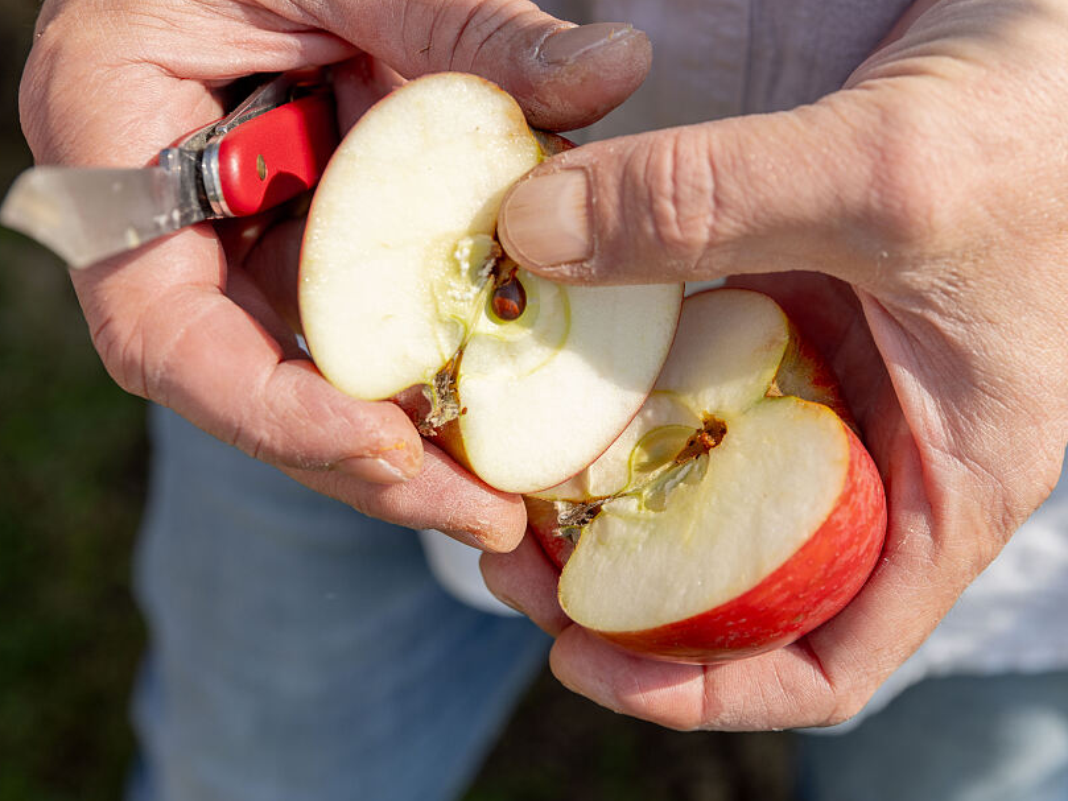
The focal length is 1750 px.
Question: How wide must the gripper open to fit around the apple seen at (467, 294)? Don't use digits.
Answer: three inches

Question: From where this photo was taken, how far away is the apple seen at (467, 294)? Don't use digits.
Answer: twelve inches

